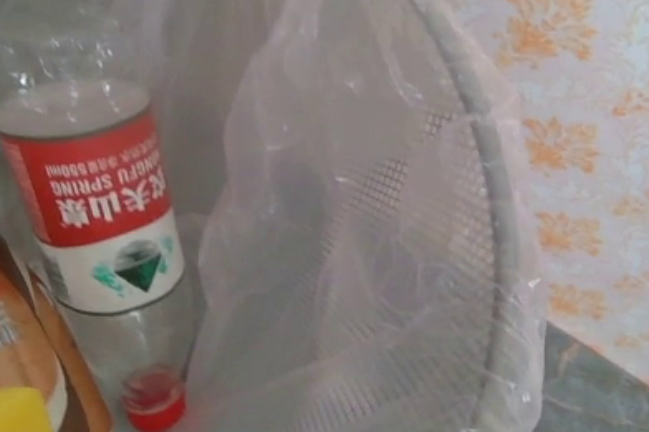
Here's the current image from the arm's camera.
Edge to edge, how wide is the red-and-white bottle at (x=65, y=95)? Report lengths in cm. No need to be exact. Leave out the unit. 6
